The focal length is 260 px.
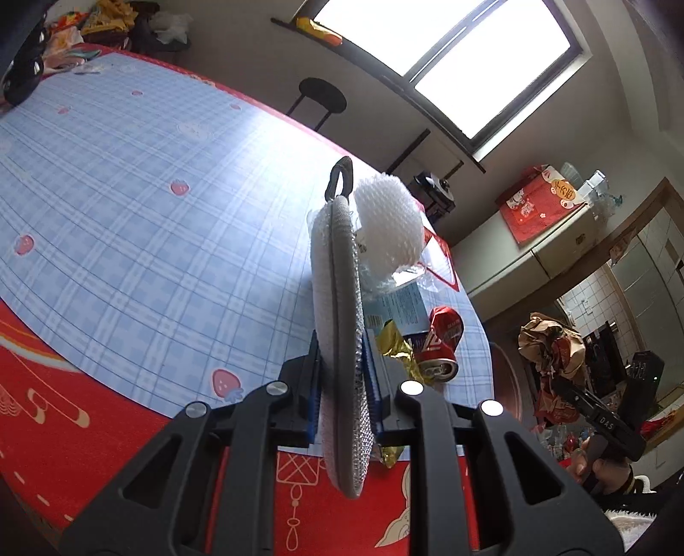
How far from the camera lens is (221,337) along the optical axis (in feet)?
0.69

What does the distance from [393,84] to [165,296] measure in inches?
55.25

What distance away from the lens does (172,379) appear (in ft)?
0.53

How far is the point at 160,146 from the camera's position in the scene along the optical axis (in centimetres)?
27.2

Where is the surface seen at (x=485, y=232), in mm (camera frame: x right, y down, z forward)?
(1018, -302, 1659)

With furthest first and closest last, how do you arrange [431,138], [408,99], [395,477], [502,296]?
[502,296] > [431,138] > [408,99] > [395,477]

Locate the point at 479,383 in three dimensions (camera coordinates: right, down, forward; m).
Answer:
(0.220, 0.176, 0.357)

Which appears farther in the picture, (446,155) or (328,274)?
(446,155)

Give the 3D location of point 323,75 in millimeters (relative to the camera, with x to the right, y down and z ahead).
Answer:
(-93, -991, 1032)

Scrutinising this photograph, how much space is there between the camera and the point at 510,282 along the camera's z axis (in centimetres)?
149.4

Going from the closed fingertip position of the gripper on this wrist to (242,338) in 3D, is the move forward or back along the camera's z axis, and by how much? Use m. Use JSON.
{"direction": "forward", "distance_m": 0.090}

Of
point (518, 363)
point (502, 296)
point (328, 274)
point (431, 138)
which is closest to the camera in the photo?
point (328, 274)

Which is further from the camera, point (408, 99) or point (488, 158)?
point (488, 158)

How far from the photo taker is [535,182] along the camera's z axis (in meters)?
1.36

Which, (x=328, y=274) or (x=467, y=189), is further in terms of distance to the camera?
(x=467, y=189)

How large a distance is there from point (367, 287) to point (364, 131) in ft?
4.28

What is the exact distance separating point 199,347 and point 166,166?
0.24 m

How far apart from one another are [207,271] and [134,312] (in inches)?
3.43

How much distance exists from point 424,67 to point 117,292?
164.2 centimetres

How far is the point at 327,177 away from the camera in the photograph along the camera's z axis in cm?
48.1

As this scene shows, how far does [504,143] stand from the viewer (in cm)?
133.8

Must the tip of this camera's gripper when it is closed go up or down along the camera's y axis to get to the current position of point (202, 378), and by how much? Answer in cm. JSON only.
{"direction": "down", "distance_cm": 4.9}

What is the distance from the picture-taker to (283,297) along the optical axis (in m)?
0.27

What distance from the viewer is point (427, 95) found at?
49.63 inches

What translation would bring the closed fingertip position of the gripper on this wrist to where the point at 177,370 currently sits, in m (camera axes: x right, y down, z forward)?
(-0.130, 0.041, 0.038)

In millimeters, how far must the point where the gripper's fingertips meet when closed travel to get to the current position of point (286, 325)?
139

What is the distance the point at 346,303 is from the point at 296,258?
0.775 feet
